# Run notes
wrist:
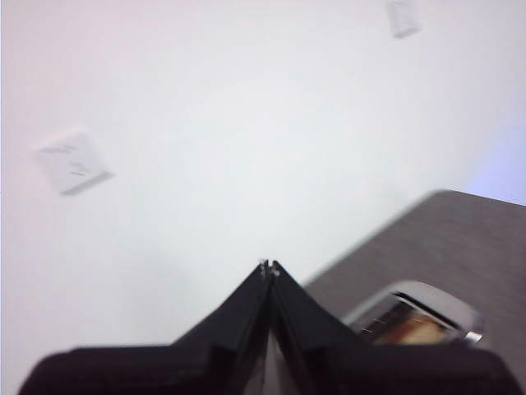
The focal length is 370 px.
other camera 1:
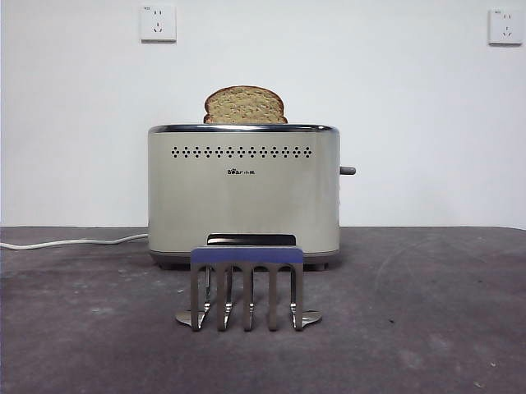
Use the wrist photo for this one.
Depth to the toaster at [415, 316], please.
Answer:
approx. 552 mm
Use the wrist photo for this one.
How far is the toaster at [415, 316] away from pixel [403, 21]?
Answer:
approx. 798 mm
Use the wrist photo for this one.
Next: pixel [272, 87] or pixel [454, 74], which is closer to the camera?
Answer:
pixel [272, 87]
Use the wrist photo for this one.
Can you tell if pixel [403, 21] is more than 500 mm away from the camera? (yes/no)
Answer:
yes
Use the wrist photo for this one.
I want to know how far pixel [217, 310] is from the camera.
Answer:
approx. 95 mm
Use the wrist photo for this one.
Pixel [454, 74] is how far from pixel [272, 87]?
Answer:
approx. 631 mm
